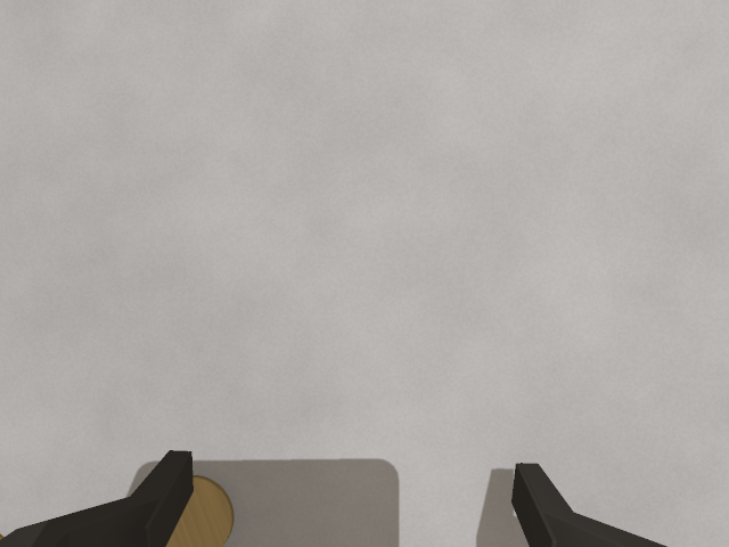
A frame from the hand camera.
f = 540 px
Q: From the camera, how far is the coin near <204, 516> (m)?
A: Roughly 0.149 m
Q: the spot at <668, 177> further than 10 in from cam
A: No
